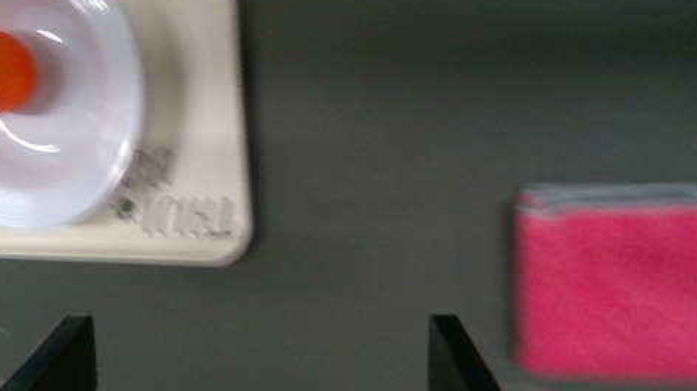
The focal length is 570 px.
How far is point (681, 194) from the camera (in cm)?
34.8
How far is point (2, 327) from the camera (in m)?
0.51
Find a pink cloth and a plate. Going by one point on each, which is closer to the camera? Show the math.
Pink cloth: pixel (622, 287), depth ≈ 35.5 cm
Plate: pixel (40, 165), depth ≈ 47.5 cm
Depths: 35.5 < 47.5
Closer: pink cloth
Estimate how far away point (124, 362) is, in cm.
47.7
